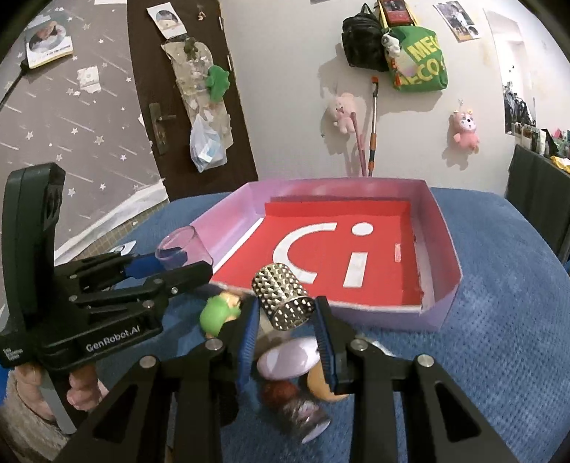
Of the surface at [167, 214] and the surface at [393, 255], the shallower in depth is the surface at [393, 255].
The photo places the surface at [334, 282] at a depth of 246 mm.
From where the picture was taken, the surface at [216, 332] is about 190 mm away.
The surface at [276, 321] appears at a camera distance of 107 mm.
